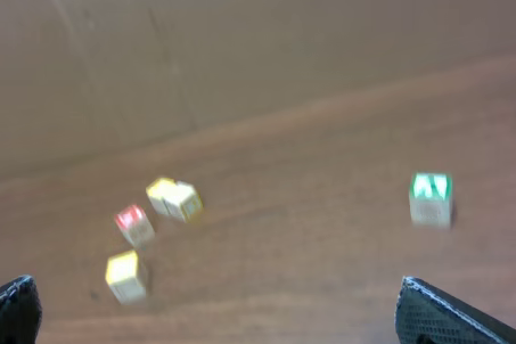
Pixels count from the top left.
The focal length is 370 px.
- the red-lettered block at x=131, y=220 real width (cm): 3
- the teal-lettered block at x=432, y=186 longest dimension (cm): 5
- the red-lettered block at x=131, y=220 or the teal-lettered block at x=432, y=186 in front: teal-lettered block
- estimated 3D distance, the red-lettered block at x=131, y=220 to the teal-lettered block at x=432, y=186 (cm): 31
